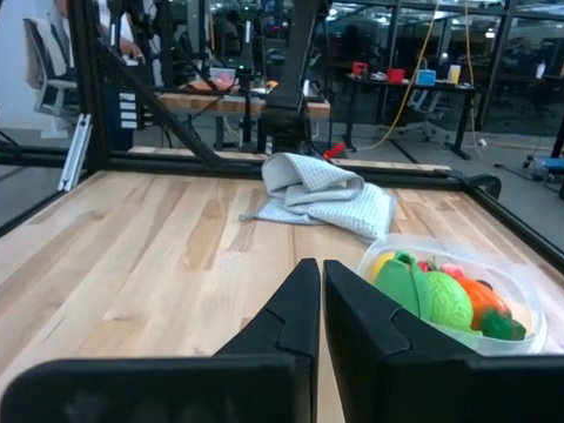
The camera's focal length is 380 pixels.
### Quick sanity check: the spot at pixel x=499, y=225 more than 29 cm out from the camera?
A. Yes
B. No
A.

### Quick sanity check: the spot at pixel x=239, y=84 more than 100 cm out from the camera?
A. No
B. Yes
B.

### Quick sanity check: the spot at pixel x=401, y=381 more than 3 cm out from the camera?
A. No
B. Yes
B.

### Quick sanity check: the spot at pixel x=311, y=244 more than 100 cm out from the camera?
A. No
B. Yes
A.

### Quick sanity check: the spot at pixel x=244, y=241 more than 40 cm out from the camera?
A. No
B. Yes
B.

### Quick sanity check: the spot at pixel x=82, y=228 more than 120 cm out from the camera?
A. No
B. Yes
A.

